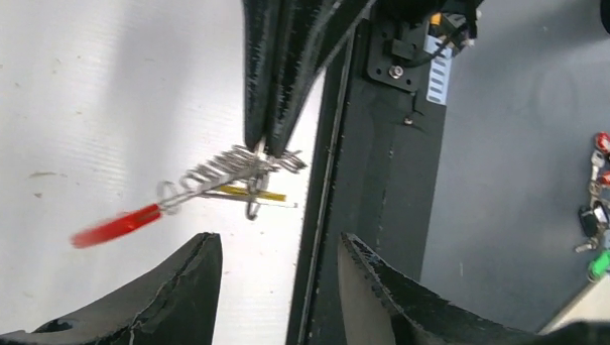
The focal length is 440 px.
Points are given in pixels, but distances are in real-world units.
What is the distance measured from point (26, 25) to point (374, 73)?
0.319 meters

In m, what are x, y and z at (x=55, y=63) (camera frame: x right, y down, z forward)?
(-0.198, -0.087, 0.340)

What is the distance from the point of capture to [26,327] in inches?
12.77

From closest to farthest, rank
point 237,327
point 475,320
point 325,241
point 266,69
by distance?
point 475,320
point 266,69
point 237,327
point 325,241

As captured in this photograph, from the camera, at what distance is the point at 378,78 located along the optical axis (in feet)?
1.538

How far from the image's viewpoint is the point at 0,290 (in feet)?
1.042

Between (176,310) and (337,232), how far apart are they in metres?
0.369

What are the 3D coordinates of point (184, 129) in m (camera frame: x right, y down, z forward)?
(-0.107, -0.038, 0.383)

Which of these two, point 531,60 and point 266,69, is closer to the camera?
point 266,69

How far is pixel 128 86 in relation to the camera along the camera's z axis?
363 mm

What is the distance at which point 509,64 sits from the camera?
56.7cm

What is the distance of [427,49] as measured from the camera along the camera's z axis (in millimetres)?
500

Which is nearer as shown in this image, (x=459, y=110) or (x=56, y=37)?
(x=56, y=37)

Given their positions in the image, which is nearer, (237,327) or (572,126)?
(237,327)

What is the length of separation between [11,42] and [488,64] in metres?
0.504

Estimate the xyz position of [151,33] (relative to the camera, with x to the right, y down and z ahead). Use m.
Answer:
(-0.132, -0.119, 0.373)

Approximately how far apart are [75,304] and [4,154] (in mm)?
129

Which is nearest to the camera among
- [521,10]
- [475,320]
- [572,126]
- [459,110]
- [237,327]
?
[475,320]

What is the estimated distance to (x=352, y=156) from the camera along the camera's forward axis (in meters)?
0.463

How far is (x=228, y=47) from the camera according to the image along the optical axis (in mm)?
403

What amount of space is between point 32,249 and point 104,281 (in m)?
0.060

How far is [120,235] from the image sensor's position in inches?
14.06

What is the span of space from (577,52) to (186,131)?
1.817ft
